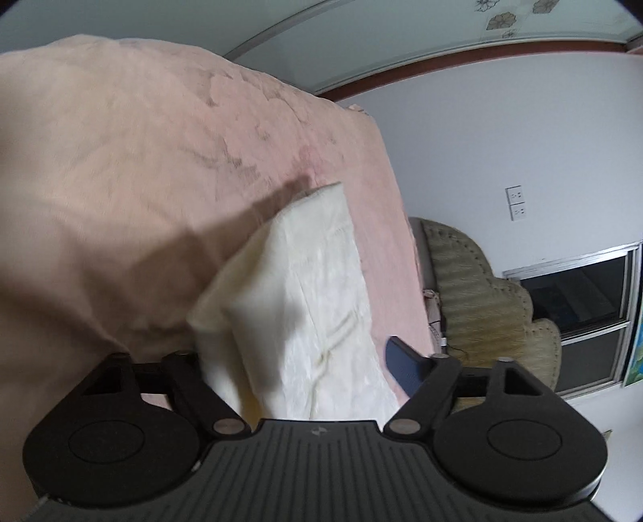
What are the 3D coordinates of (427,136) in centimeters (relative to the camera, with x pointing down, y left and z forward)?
(-72.0, -55.1, 137.6)

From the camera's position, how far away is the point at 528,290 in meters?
1.50

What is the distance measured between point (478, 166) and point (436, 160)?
22.9cm

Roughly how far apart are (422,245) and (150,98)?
5.238ft

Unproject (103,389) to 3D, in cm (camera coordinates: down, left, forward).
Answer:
(3.7, 7.1, 7.4)

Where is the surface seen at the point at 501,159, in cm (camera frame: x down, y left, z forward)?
(-60.9, -94.0, 128.8)

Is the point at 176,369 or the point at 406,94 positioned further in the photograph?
the point at 406,94

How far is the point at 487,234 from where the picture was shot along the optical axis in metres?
1.45

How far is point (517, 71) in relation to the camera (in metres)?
1.06

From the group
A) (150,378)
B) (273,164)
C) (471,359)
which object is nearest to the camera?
(150,378)

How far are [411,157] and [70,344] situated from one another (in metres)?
1.61

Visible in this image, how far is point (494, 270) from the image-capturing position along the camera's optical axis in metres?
1.51

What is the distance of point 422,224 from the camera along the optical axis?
5.002 feet

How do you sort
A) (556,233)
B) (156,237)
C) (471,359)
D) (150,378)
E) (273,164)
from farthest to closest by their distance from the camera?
1. (471,359)
2. (556,233)
3. (273,164)
4. (156,237)
5. (150,378)

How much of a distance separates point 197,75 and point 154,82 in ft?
0.15

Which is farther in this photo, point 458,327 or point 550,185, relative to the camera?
point 458,327

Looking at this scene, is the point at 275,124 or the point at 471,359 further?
the point at 471,359

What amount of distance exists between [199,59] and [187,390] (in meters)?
0.20

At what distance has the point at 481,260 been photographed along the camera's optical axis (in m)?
1.48

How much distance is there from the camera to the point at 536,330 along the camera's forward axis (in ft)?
4.87

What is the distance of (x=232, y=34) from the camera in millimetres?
561

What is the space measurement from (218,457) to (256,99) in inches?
9.90

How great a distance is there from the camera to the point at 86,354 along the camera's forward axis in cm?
9.0
